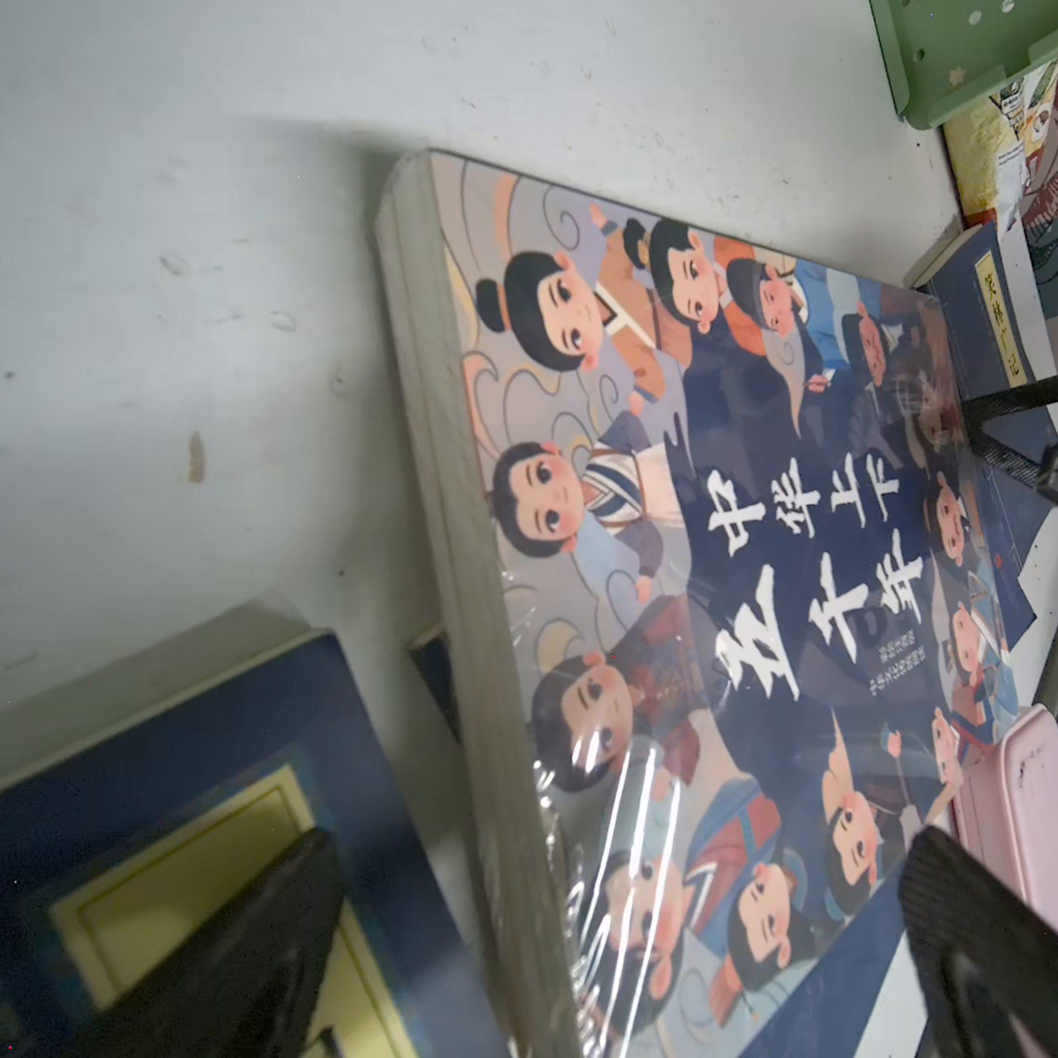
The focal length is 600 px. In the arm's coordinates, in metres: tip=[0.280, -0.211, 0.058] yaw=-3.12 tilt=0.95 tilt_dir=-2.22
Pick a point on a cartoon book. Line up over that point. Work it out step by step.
Cartoon book: pixel (713, 563)
Where the gripper would land: (563, 842)
Error right in the image ≈ 0.040 m
Error up in the image ≈ 0.050 m
Image right, in the arm's axes = (cos(yaw), sin(yaw)) = (cos(-3.12), sin(-3.12)) = (-1.000, -0.022)
Image up, in the arm's axes = (-sin(yaw), cos(yaw)) = (0.022, -1.000)
Move = error right * image right + error up * image up = 0.040 * (-1.000, -0.022) + 0.050 * (0.022, -1.000) = (-0.039, -0.051) m
Goal = tip + move = (0.280, -0.211) + (-0.039, -0.051) = (0.241, -0.262) m
Length of the move = sqrt((-0.039)^2 + (-0.051)^2) = 0.064 m
Lined up before moving (within 0.02 m)? 0.064 >= 0.02, so no
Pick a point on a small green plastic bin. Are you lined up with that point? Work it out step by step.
Small green plastic bin: pixel (954, 46)
Where the gripper would land: (563, 842)
Error right in the image ≈ 0.256 m
Error up in the image ≈ 0.348 m
Image right, in the arm's axes = (cos(yaw), sin(yaw)) = (cos(-3.12), sin(-3.12)) = (-1.000, -0.022)
Image up, in the arm's axes = (-sin(yaw), cos(yaw)) = (0.022, -1.000)
Move = error right * image right + error up * image up = 0.256 * (-1.000, -0.022) + 0.348 * (0.022, -1.000) = (-0.248, -0.354) m
Goal = tip + move = (0.280, -0.211) + (-0.248, -0.354) = (0.032, -0.565) m
Length of the move = sqrt((-0.248)^2 + (-0.354)^2) = 0.432 m
Lined up (within 0.02 m)? 0.432 >= 0.02, so no
